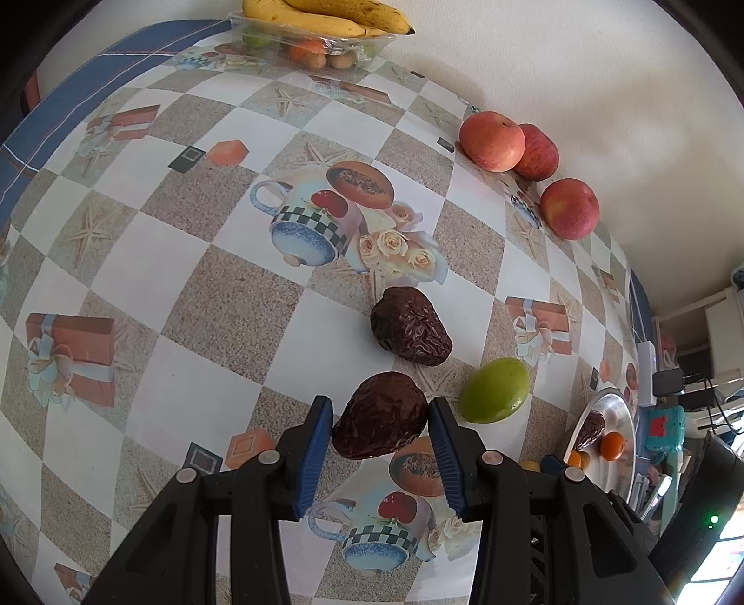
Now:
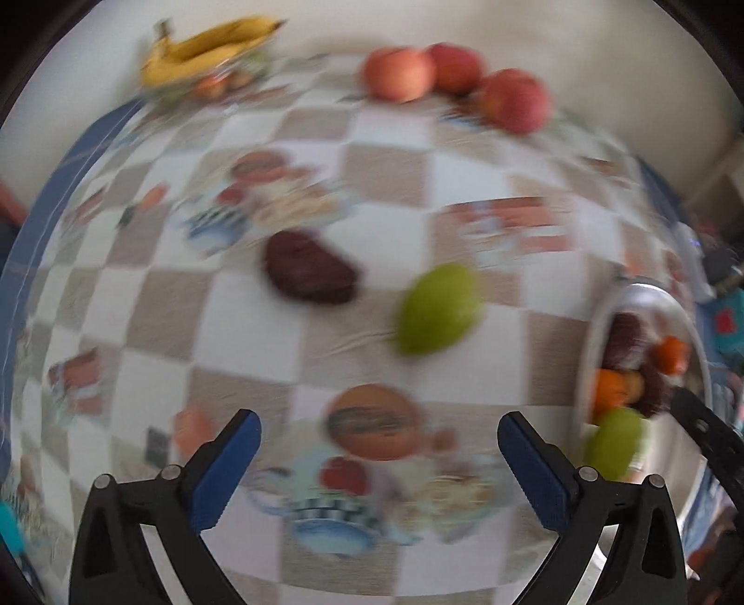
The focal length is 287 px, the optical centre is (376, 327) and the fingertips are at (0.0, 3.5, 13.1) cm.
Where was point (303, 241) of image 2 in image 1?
[429, 308]
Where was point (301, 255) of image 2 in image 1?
[425, 321]
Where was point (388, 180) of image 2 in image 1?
[473, 256]
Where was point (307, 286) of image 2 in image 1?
[417, 350]
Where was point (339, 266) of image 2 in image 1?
[446, 339]
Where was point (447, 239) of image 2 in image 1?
[501, 327]
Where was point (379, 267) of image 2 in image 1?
[455, 338]
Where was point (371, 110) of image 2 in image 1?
[462, 167]
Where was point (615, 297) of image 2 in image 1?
[593, 400]
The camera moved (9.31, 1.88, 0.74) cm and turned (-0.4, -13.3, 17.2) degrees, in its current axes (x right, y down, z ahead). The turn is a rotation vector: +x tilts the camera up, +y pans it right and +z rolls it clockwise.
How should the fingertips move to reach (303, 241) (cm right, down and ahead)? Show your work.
In image 1: (429, 308)
Lens distortion: small
With the camera's turn undone = (429, 308) rotated by (0.4, 13.3, -17.2) degrees = (492, 278)
Disparity in x = 492 - 303 = 189 px
Pixels from centre = 492 - 376 = 116 px
Depth = (focal length * move right - pixels from centre * move ahead) / disparity = (287 * 9.31 - 116 * 0.74) / 189 = (2671.97 - 85.84) / 189 = 2586.13 / 189 = 13.7 cm
Right of the camera: about -3.7 cm
Down from the camera: about -4.3 cm
Offset = (right, down, depth) - fingertips = (-3.7, -4.3, 13.7) - (0.0, 3.5, 13.1) = (-3.7, -7.8, 0.6) cm
Between the fingers? no
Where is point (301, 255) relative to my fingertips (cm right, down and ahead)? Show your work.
In image 1: (425, 321)
Lens distortion: small
With the camera's turn undone = (425, 321) rotated by (0.4, 13.3, -17.2) degrees = (492, 293)
Disparity in x = 492 - 301 = 191 px
Pixels from centre = 492 - 376 = 116 px
Depth = (focal length * move right - pixels from centre * move ahead) / disparity = (287 * 9.31 - 116 * 0.74) / 191 = (2671.97 - 85.84) / 191 = 2586.13 / 191 = 13.5 cm
Right of the camera: about -3.7 cm
Down from the camera: about -3.5 cm
Offset = (right, down, depth) - fingertips = (-3.7, -3.5, 13.5) - (0.0, 3.5, 13.1) = (-3.7, -7.0, 0.4) cm
Between the fingers? no
